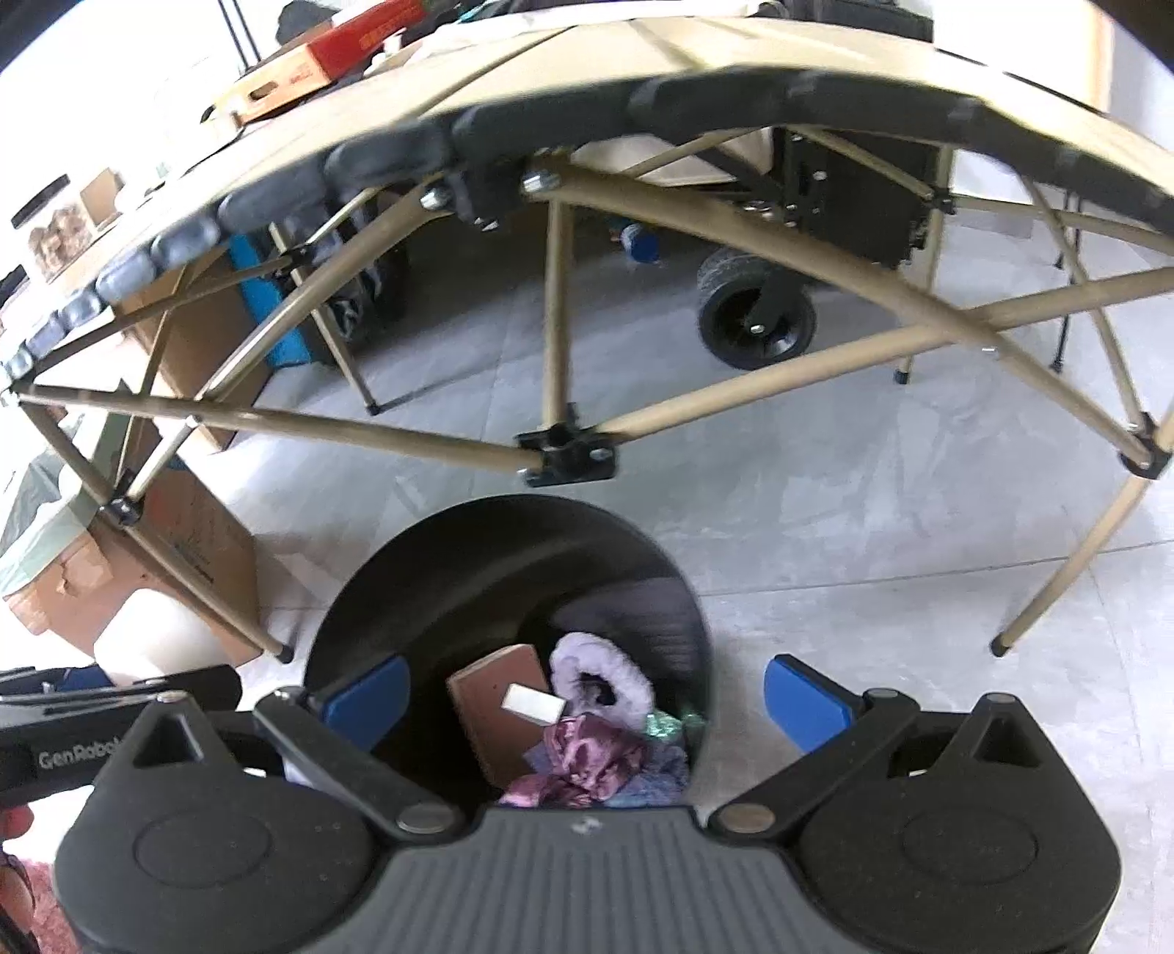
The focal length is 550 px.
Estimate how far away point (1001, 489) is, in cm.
56.8
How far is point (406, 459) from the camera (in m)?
0.75
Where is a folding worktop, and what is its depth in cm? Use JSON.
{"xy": [734, 110], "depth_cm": 7.2}
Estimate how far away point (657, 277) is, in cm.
93.1
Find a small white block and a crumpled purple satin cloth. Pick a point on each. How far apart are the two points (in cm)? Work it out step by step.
Small white block: pixel (532, 704), depth ≈ 39.1 cm
Crumpled purple satin cloth: pixel (580, 759), depth ≈ 36.3 cm
Difference in the image plane ≈ 4.9 cm
Depth difference = 39.1 - 36.3 = 2.8 cm
Distance = √(difference in the image plane² + depth difference²) = √(4.9² + 2.8²) = 5.6 cm
